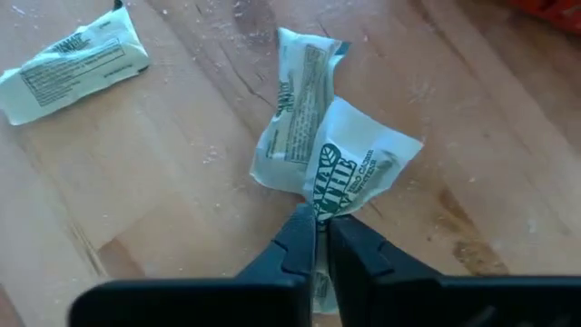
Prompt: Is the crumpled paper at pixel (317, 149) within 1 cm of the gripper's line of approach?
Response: no

